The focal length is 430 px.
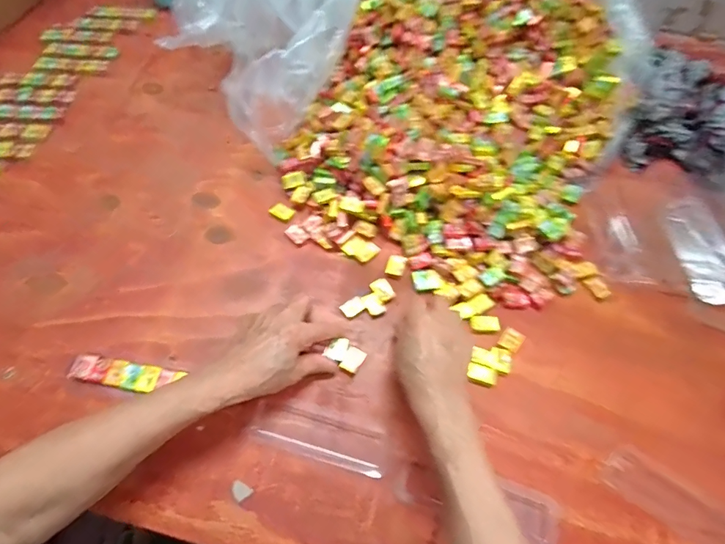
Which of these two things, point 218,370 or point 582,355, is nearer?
point 218,370

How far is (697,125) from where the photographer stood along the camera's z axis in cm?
64.8

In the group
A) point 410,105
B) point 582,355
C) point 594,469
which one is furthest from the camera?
point 410,105

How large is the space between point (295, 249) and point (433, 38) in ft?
1.293

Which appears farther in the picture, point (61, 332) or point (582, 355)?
point (582, 355)

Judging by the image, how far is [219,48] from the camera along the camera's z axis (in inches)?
27.12

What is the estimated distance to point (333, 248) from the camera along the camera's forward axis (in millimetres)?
520

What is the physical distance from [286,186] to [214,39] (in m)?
0.249

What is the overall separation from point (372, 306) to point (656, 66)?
543 millimetres

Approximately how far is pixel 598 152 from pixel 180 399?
0.595 metres

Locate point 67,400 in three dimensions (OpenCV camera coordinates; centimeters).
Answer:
(-29.2, 12.8, 40.0)

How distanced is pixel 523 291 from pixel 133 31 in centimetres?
75.2

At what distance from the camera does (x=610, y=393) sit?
47.4cm

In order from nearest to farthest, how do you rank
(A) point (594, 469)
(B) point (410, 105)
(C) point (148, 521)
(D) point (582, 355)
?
(C) point (148, 521)
(A) point (594, 469)
(D) point (582, 355)
(B) point (410, 105)

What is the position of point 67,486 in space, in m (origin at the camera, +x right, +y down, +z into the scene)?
(-0.217, 0.158, 0.297)

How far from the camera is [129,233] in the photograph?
1.655ft

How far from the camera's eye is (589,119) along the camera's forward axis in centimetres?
63.2

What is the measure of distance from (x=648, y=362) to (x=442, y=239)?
0.819 feet

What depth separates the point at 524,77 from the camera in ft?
2.208

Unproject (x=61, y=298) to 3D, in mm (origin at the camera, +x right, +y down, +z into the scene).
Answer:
(-346, 31, 462)

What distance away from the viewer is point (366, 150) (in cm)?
53.9

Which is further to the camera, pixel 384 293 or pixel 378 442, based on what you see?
pixel 384 293

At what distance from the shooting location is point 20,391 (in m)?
0.400
